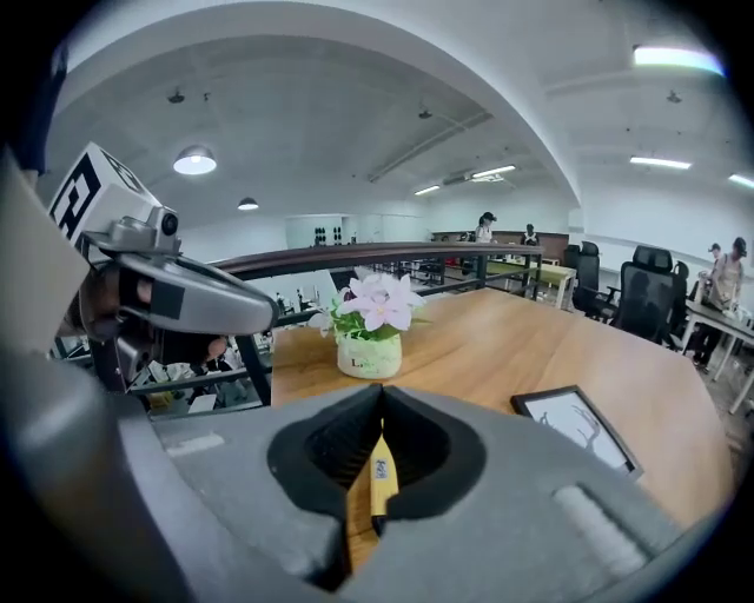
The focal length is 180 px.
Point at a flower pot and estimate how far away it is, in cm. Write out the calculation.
Pixel: (362, 358)
Endpoints: (338, 356), (401, 356)
Size in pixels = 401 − 338 = 63 px
Real size ≈ 11.6 cm
Distance = focal length × real size ÷ size in pixels = 180 × 11.6 ÷ 63 = 33.1 cm
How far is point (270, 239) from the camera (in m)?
4.794
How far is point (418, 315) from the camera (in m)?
0.593
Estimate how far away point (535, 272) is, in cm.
165.2
